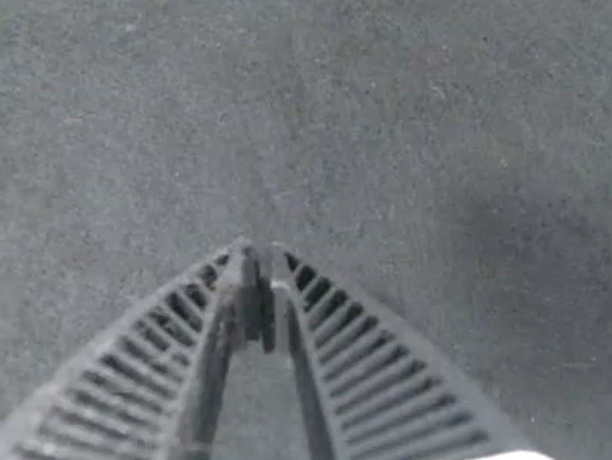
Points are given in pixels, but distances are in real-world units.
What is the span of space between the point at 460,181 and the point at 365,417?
95 mm

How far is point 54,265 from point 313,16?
95mm

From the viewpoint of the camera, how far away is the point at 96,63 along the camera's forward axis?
0.185 m

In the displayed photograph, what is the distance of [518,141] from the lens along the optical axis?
6.70 inches

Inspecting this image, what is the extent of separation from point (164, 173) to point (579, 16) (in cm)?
11.3

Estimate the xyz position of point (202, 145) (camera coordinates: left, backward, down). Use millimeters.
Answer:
(27, -181, -22)

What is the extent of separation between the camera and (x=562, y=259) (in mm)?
168

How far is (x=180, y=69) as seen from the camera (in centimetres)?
18.2

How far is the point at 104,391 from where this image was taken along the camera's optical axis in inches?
3.60

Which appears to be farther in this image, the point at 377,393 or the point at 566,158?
the point at 566,158

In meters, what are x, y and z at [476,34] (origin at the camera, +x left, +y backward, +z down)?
(-0.043, -0.172, -0.049)

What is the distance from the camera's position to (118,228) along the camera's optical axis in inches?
7.20

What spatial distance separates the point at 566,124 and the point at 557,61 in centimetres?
1.6

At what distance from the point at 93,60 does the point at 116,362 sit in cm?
11.3

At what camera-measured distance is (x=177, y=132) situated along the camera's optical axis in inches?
7.15

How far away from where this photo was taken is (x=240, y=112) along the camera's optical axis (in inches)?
7.08

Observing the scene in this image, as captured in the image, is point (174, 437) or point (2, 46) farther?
point (2, 46)

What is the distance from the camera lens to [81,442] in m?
0.085

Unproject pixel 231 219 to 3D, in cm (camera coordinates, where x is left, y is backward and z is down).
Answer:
(1.9, -17.9, -0.3)

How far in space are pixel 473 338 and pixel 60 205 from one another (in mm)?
112

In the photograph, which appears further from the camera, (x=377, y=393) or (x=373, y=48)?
(x=373, y=48)
